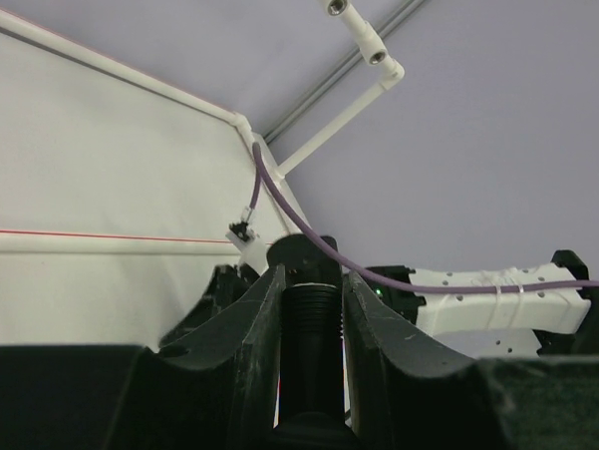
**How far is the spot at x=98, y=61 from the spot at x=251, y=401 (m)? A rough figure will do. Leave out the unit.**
0.77

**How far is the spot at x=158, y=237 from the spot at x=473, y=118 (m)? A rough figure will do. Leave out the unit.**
0.70

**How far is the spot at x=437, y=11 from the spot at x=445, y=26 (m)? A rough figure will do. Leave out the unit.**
0.05

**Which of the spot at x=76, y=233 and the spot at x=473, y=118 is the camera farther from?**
spot at x=473, y=118

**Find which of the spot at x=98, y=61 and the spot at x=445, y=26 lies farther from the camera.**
spot at x=445, y=26

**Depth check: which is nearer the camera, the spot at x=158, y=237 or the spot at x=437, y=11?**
spot at x=158, y=237

